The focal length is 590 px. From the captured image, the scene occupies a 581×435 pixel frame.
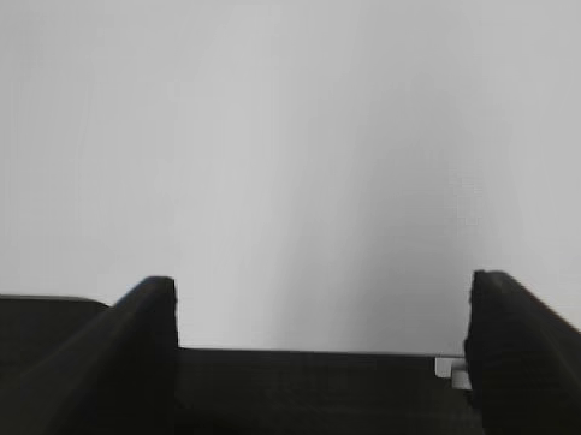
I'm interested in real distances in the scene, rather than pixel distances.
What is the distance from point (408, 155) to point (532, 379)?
0.812 ft

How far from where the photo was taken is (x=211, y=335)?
12.34 inches

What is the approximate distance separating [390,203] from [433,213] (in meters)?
0.024

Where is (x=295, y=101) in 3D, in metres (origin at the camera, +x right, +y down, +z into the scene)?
(0.003, -0.067, 0.340)

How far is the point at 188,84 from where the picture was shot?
348 mm

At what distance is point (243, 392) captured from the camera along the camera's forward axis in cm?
88.9

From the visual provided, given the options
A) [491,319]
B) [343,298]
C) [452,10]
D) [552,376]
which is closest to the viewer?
[552,376]

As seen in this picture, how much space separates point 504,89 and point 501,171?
50 mm

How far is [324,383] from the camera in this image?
0.914 meters

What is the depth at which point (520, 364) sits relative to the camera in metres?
0.093

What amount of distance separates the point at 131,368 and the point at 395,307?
227 millimetres

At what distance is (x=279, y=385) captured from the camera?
0.913 meters

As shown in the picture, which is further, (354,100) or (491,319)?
(354,100)

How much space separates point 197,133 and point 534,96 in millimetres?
195

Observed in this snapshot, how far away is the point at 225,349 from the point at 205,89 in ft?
0.485

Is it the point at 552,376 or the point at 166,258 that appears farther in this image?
the point at 166,258

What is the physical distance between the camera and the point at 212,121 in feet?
1.119

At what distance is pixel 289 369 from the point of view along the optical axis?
2.999ft

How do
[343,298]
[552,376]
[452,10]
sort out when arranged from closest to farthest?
[552,376], [343,298], [452,10]

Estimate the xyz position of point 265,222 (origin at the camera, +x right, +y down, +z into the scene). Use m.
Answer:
(-0.014, 0.003, 0.325)

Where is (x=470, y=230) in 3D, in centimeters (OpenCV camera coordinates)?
(9.8, 0.7, 31.6)

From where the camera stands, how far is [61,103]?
0.350m

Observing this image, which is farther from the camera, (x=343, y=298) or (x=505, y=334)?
(x=343, y=298)
